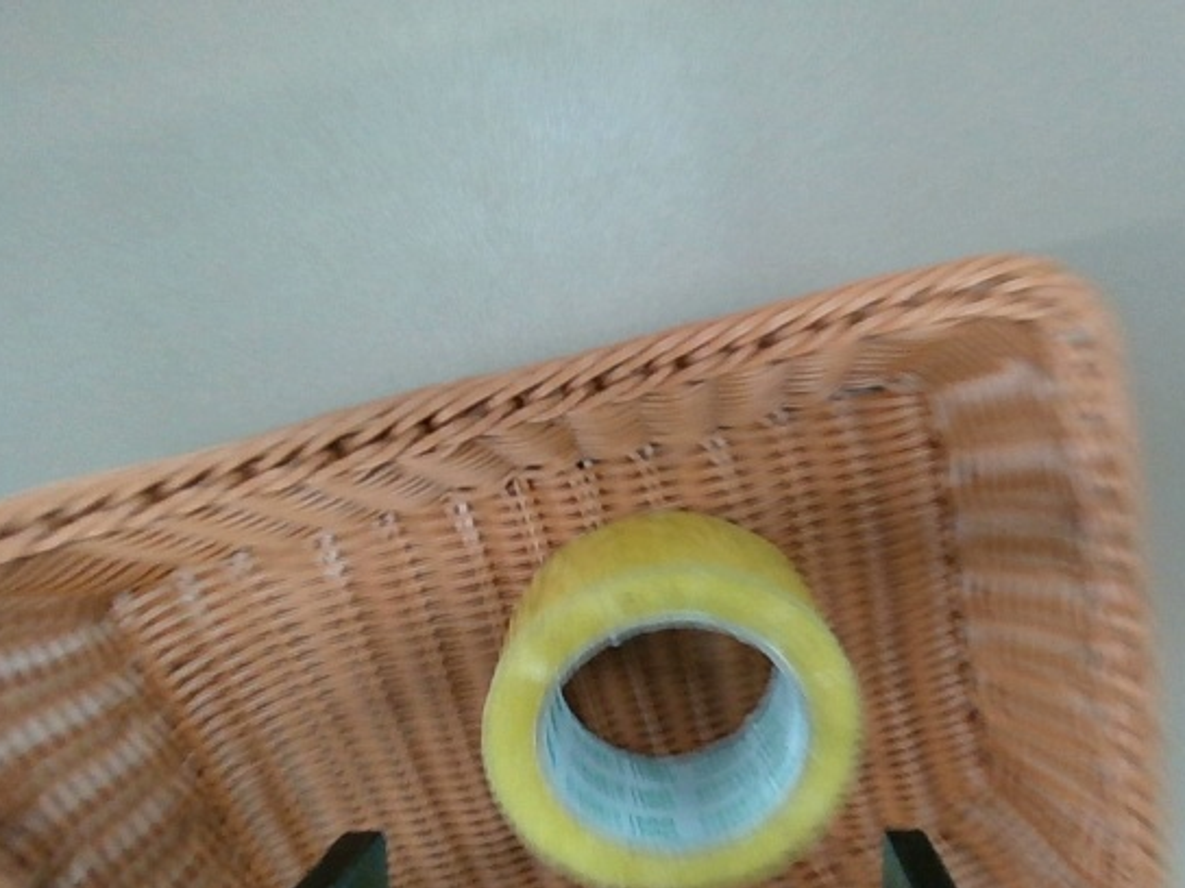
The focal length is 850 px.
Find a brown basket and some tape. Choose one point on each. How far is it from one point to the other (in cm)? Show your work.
Brown basket: at (245, 636), depth ≈ 27.7 cm
Tape: at (706, 821), depth ≈ 26.6 cm
Gap across the image ≈ 16.3 cm
Depth gap = 27.7 − 26.6 = 1.1 cm
Total distance = √(gap across the image² + depth gap²) = √(16.3² + 1.1²) = 16.3 cm
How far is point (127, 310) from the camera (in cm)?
25.3
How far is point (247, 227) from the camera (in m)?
0.250
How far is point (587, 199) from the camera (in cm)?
25.7
